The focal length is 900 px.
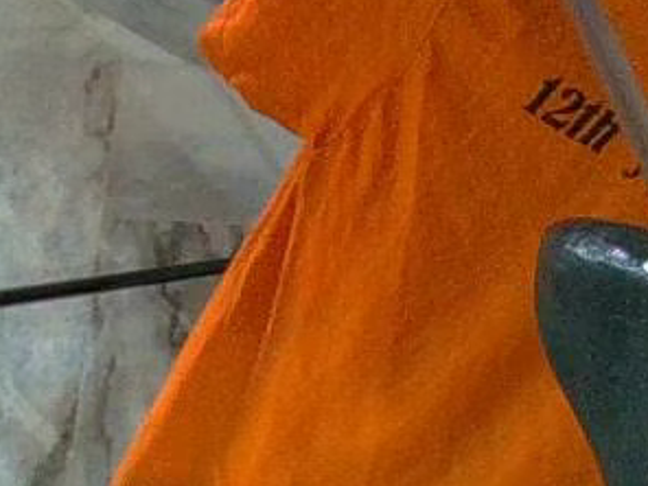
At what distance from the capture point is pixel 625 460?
0.091m

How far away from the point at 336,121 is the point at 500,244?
0.105m

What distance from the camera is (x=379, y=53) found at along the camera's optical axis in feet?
1.397

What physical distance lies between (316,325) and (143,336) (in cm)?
48.3

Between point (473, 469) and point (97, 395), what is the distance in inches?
18.13

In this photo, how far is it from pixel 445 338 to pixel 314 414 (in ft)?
0.325

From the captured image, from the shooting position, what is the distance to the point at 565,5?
386 millimetres

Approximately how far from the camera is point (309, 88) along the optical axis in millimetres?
440

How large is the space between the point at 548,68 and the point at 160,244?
2.286 feet

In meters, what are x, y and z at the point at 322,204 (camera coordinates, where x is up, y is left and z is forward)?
(0.021, 0.001, 0.478)

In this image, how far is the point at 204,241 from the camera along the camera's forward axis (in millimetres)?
1076

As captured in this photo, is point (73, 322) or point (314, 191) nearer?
point (314, 191)

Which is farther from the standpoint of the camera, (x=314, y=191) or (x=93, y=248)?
(x=93, y=248)

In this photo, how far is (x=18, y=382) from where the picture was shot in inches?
34.04

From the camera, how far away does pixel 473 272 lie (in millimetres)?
481

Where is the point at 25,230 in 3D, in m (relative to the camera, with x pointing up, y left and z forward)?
(0.012, 0.338, 0.975)

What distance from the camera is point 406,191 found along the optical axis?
46.0 centimetres

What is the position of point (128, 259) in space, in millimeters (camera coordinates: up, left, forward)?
(-20, 225, 1009)

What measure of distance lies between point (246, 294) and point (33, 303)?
0.468m

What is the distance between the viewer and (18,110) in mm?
1090
